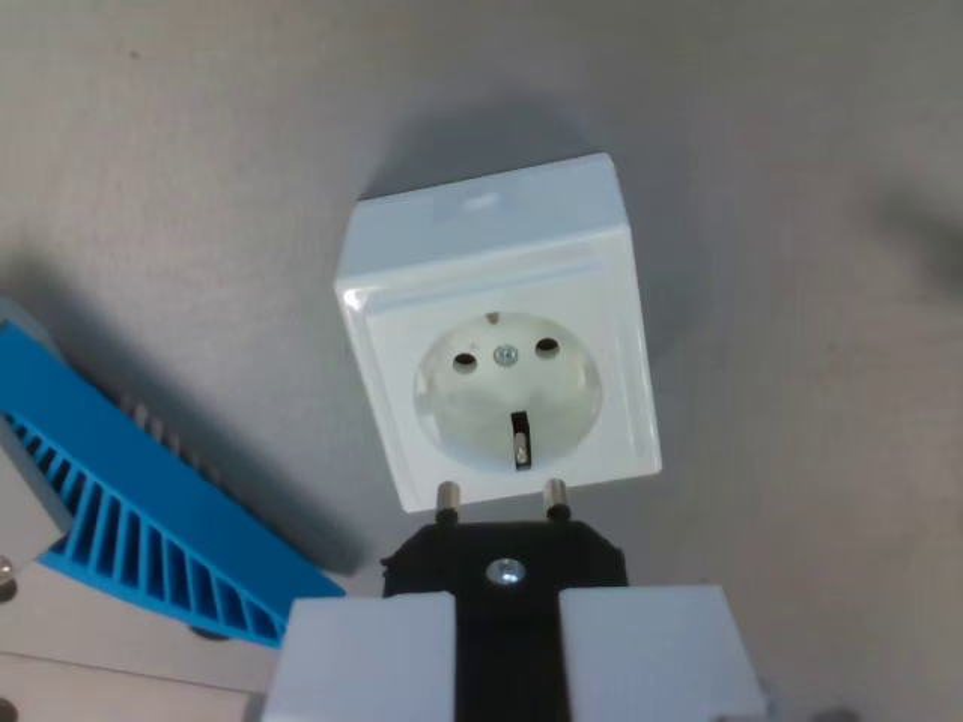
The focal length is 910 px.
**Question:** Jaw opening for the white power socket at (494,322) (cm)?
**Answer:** ~5.9 cm

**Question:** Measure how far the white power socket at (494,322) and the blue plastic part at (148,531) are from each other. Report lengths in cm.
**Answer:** ~11.2 cm

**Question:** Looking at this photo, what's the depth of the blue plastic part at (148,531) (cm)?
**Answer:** ~23.5 cm

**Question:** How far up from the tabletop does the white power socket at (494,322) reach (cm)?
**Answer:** ~5.1 cm

